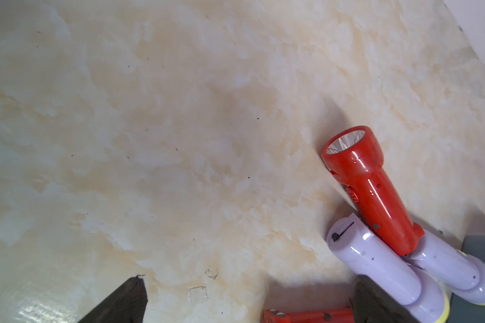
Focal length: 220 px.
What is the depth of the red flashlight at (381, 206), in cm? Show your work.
Real size ≈ 12.2 cm
Edge pixels: (340, 133), (408, 253)
Size in the image = √((408 - 340)² + (253 - 133)²) = 138 px
Distance = focal length × real size / size in the image = 220 × 12.2 / 138 = 19.4 cm
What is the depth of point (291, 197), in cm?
19.5
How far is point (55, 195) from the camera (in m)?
0.132
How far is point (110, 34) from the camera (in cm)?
15.2
